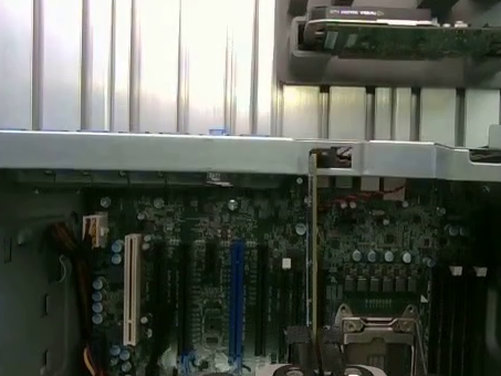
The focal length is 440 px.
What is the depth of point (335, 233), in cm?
35.5
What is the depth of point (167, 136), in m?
0.198
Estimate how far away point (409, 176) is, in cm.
20.4
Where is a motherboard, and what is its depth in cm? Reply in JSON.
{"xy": [201, 268], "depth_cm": 34.9}
